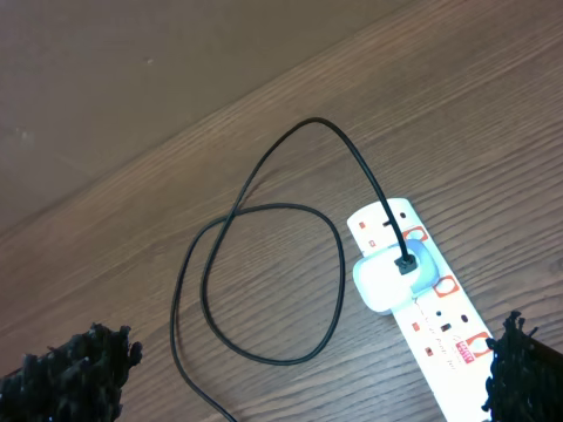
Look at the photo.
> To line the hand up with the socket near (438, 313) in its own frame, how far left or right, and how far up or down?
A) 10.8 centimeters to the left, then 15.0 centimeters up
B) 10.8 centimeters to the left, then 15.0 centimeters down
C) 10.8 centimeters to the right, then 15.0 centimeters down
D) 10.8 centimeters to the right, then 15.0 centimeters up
C) 10.8 centimeters to the right, then 15.0 centimeters down
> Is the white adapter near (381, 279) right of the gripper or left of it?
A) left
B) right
B) right
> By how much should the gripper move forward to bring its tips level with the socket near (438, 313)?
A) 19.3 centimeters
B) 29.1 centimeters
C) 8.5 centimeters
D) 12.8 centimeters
A) 19.3 centimeters
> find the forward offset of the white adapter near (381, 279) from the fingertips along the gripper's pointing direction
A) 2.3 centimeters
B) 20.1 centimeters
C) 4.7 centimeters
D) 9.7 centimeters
B) 20.1 centimeters
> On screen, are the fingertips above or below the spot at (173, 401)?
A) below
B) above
B) above
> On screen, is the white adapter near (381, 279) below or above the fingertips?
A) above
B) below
A) above
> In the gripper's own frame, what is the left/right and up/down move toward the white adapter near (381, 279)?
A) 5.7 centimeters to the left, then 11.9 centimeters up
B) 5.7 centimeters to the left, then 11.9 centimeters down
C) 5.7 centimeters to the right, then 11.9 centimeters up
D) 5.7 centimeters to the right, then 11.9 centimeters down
D) 5.7 centimeters to the right, then 11.9 centimeters down
